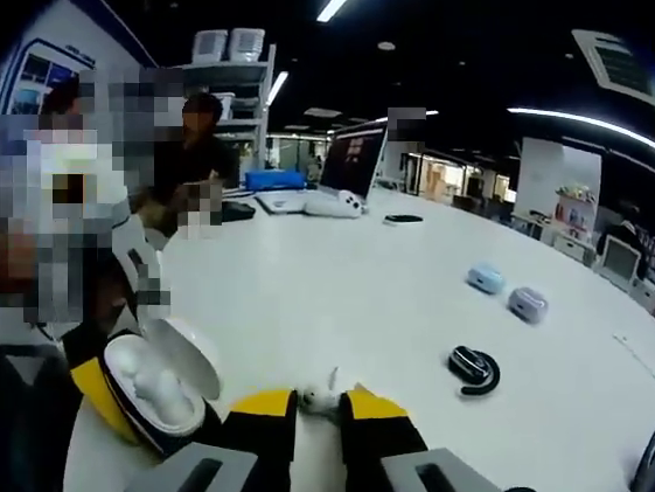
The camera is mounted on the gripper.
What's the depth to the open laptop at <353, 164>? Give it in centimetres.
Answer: 69.8cm
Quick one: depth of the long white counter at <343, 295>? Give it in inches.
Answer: 8.9in
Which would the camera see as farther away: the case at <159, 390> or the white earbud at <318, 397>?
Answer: the white earbud
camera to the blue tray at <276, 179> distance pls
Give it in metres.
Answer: 1.050m
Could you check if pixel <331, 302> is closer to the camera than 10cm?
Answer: nope
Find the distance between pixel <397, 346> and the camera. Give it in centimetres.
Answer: 16.2cm
